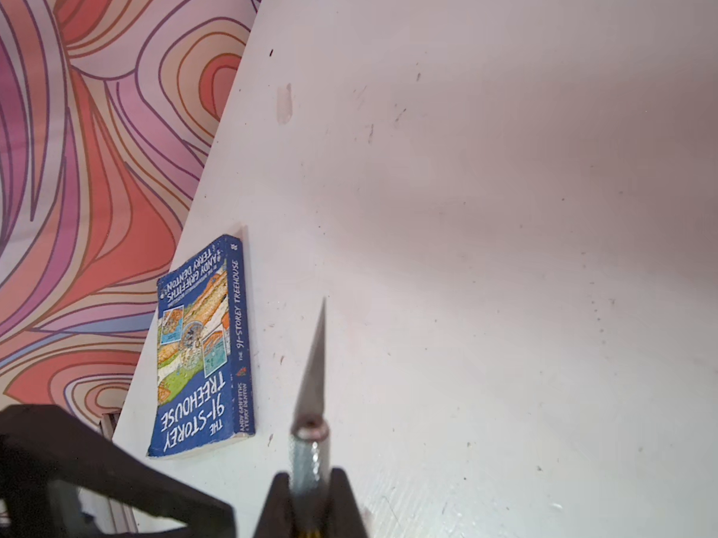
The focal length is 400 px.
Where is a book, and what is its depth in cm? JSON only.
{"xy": [205, 408], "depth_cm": 38.5}
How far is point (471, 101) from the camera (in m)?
0.27
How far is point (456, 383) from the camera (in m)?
0.24
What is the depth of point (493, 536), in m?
0.21
